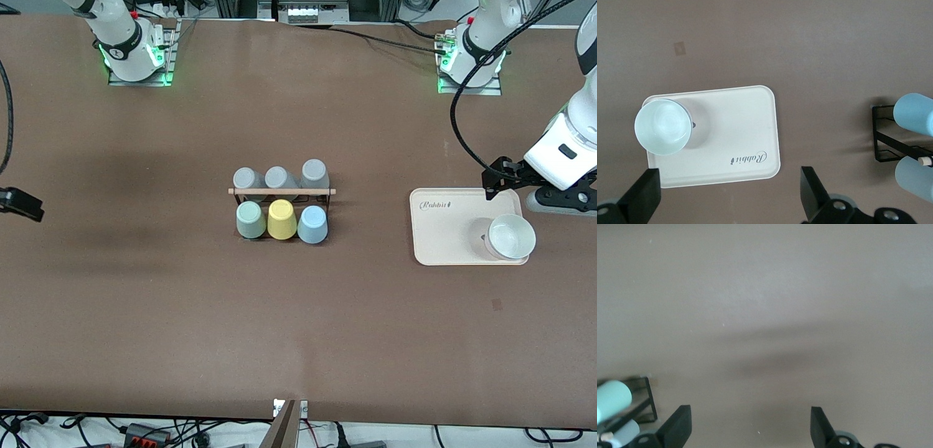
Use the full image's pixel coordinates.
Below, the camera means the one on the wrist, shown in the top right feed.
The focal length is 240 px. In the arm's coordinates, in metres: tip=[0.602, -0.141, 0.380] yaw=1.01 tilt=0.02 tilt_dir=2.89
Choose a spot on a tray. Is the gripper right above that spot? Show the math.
Tray: pixel (732, 129)
Where the gripper would land: (742, 96)
Offset right in the image ~ -0.026 m
Offset up in the image ~ -0.074 m
Image right, in the arm's axes = (cos(yaw), sin(yaw)) = (cos(1.01), sin(1.01)) = (0.532, 0.847)
Image up, in the arm's axes = (-sin(yaw), cos(yaw)) = (-0.847, 0.532)
Move = offset right * image right + offset up * image up = -0.026 * (0.532, 0.847) + (-0.074) * (-0.847, 0.532) = (0.049, -0.061) m
New position = tip + move = (0.602, -0.141) + (0.049, -0.061) = (0.651, -0.202) m
Length of the move = sqrt(0.049**2 + (-0.061)**2) = 0.078 m
Lined up (within 0.02 m)? 0.078 >= 0.02, so no
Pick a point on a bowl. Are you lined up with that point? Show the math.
Bowl: pixel (664, 127)
Where the gripper would land: (742, 96)
Offset right in the image ~ -0.181 m
Offset up in the image ~ -0.063 m
Image right, in the arm's axes = (cos(yaw), sin(yaw)) = (cos(1.01), sin(1.01)) = (0.532, 0.847)
Image up, in the arm's axes = (-sin(yaw), cos(yaw)) = (-0.847, 0.532)
Move = offset right * image right + offset up * image up = -0.181 * (0.532, 0.847) + (-0.063) * (-0.847, 0.532) = (-0.043, -0.187) m
New position = tip + move = (0.602, -0.141) + (-0.043, -0.187) = (0.559, -0.328) m
Length of the move = sqrt((-0.043)**2 + (-0.187)**2) = 0.192 m
Lined up (within 0.02 m)? 0.192 >= 0.02, so no
